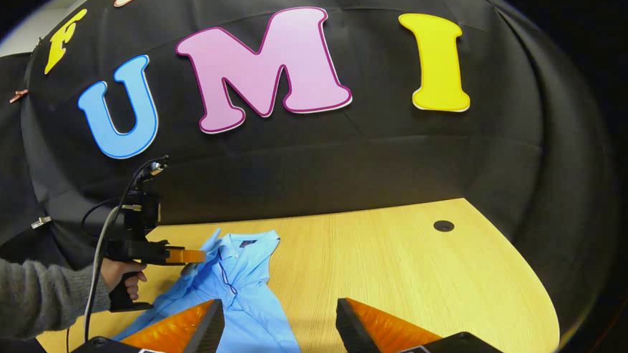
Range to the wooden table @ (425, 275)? About 34.2 cm
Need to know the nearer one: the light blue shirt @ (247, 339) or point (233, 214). The light blue shirt @ (247, 339)
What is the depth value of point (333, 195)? About 60.7 cm
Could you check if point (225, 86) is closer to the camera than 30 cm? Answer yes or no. No
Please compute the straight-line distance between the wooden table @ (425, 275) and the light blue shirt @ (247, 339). About 32.8 cm
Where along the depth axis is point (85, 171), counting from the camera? About 51.5 cm
